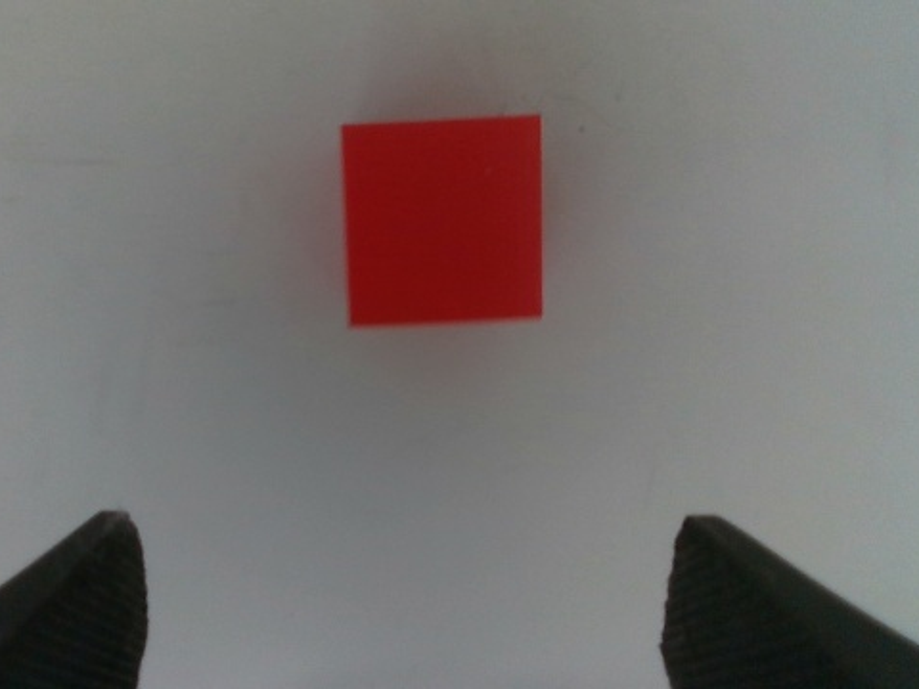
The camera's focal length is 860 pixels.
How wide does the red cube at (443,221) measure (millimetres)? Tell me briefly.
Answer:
A gripper closing on the red cube at (443,221) needs an opening of about 49 mm.
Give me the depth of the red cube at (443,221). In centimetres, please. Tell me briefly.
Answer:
Looking through the camera, the red cube at (443,221) is about 20.9 cm away.
